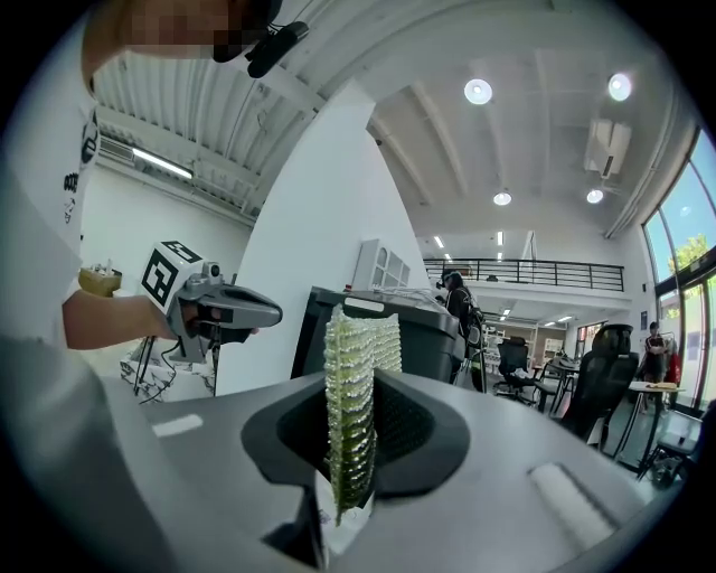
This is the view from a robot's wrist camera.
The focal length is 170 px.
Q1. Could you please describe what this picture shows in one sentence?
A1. A fisheye view from a gripper holding a shiny, ridged greenish item, with a person on the left using another handheld device in a bright, high-ceilinged workspace.

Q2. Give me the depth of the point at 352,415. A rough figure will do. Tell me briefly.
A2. Roughly 7cm.

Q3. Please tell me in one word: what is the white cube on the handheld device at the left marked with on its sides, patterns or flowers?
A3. Patterns

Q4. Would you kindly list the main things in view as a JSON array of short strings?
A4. ["greenish ridged mesh item", "black gripper jaws", "handheld device with black-and-white markers", "people", "dark storage box", "white partition", "office chairs", "tables", "ceiling lights", "balcony railing", "large windows"]

